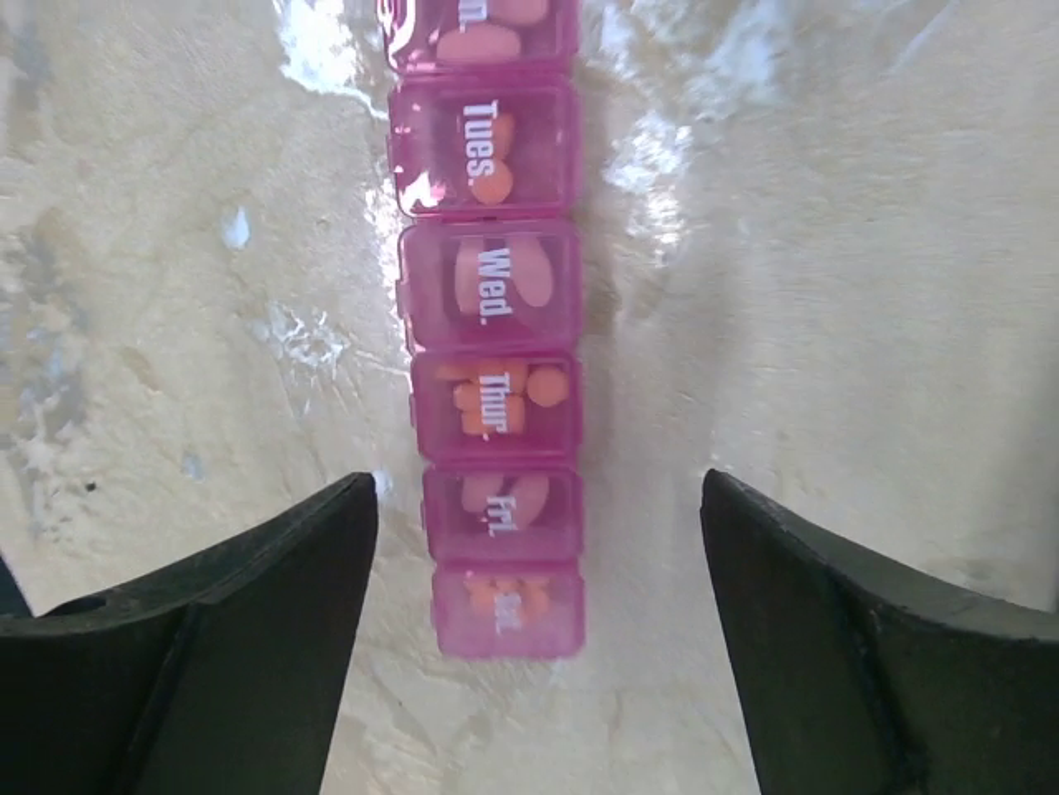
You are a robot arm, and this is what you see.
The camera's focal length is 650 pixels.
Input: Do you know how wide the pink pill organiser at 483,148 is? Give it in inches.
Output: approx. 1.1 in
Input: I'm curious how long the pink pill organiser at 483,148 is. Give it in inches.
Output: approx. 1.6 in
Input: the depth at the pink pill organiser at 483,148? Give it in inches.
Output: approx. 5.3 in
